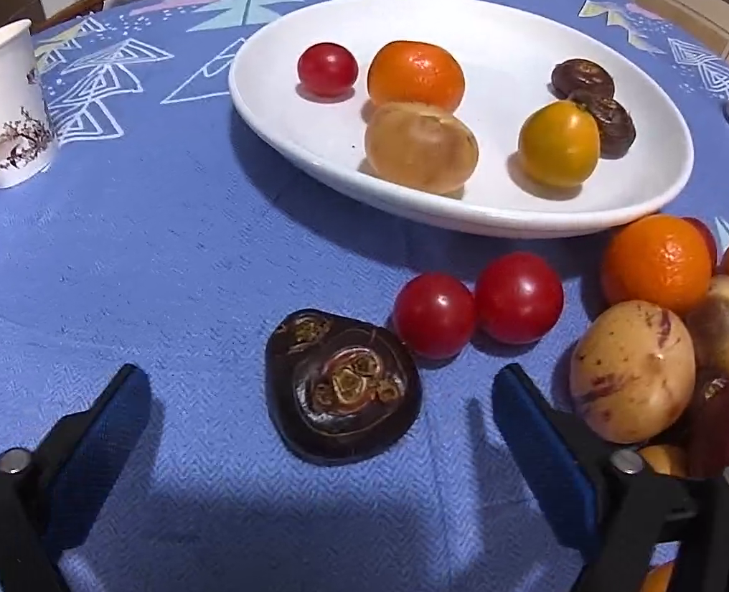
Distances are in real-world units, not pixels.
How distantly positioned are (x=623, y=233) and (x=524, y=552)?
11.0 cm

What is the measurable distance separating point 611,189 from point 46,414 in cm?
25.7

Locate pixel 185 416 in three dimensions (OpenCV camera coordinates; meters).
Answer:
(-0.055, 0.039, 0.128)

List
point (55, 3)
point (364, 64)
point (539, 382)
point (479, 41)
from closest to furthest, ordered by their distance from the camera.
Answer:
point (539, 382) < point (364, 64) < point (479, 41) < point (55, 3)

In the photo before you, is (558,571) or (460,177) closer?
(558,571)

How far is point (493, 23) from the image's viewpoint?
275mm

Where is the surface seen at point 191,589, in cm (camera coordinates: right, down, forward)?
(-4.5, 8.4, 9.6)

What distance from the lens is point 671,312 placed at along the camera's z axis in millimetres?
115

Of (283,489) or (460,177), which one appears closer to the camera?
(283,489)

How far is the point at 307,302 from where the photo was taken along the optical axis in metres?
0.15

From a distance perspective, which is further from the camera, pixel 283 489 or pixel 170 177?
pixel 170 177

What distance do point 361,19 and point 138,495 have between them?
30.6 centimetres

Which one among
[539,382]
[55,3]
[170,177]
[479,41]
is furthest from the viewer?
[55,3]

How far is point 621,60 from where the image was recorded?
23.1cm

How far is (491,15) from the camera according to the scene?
0.28 meters

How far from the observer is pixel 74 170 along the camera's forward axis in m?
0.20

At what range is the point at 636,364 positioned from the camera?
0.352 feet

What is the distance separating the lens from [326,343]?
118mm

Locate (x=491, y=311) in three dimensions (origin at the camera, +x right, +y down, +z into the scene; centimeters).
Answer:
(3.9, 0.5, 13.4)

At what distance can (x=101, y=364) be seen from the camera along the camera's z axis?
0.14 m

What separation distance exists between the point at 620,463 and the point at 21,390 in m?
0.18

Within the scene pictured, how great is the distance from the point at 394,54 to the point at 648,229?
0.435ft

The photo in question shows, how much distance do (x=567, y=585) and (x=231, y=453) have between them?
4.34 inches
